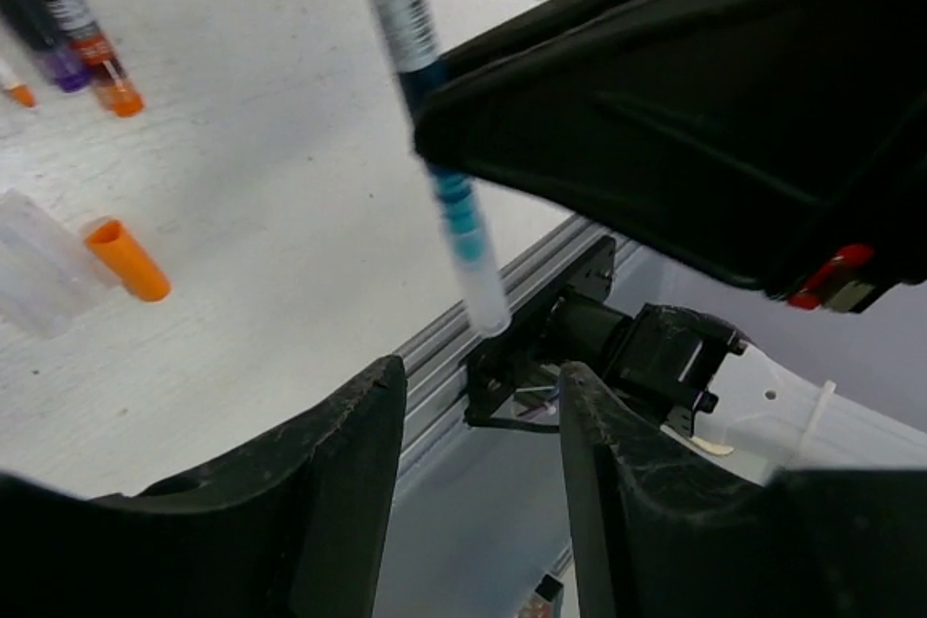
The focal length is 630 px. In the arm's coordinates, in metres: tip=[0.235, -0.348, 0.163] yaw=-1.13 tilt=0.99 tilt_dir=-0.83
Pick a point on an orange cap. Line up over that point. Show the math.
Orange cap: pixel (113, 241)
Where the gripper would land: (136, 207)
Error right in the picture ≈ -0.015 m
Error up in the picture ≈ -0.003 m
Picture right, in the arm's axes = (cos(yaw), sin(yaw)) = (cos(-1.13), sin(-1.13)) = (0.427, -0.904)
Picture up, in the arm's axes = (-sin(yaw), cos(yaw)) = (0.904, 0.427)
Move = error right × picture right + error up × picture up = -0.015 × (0.427, -0.904) + (-0.003) × (0.904, 0.427) = (-0.009, 0.012) m
New position = tip + move = (0.235, -0.348) + (-0.009, 0.012) = (0.226, -0.336) m
Length of the move = √((-0.009)² + 0.012²) = 0.015 m
Lined up already (within 0.02 m)? 0.015 < 0.02, so yes
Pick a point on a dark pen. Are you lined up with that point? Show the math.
Dark pen: pixel (49, 47)
Where the gripper would land: (136, 207)
Error right in the picture ≈ -0.009 m
Error up in the picture ≈ 0.057 m
Picture right, in the arm's axes = (cos(yaw), sin(yaw)) = (cos(-1.13), sin(-1.13)) = (0.427, -0.904)
Picture up, in the arm's axes = (-sin(yaw), cos(yaw)) = (0.904, 0.427)
Move = error right × picture right + error up × picture up = -0.009 × (0.427, -0.904) + 0.057 × (0.904, 0.427) = (0.048, 0.032) m
New position = tip + move = (0.235, -0.348) + (0.048, 0.032) = (0.283, -0.316) m
Length of the move = √(0.048² + 0.032²) = 0.058 m
Lined up (within 0.02 m)? 0.058 ≥ 0.02, so no
